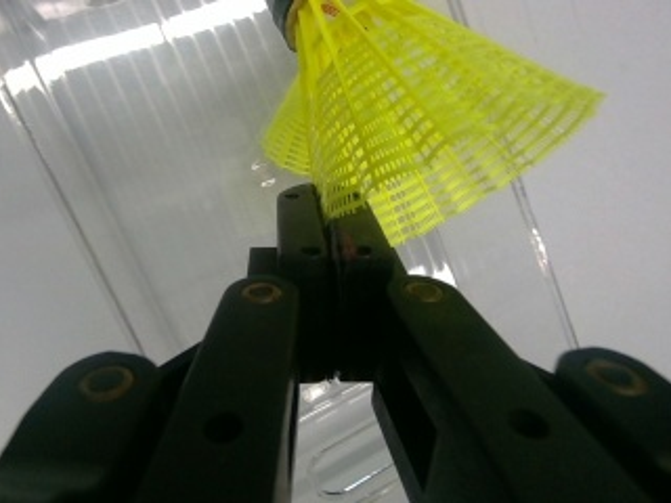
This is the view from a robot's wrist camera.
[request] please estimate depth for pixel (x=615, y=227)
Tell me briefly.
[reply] Close to 302 mm.
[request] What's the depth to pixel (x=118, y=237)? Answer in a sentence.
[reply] Pixel (x=118, y=237) sits about 206 mm away.
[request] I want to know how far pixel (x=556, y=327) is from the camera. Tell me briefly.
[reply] Looks like 292 mm.
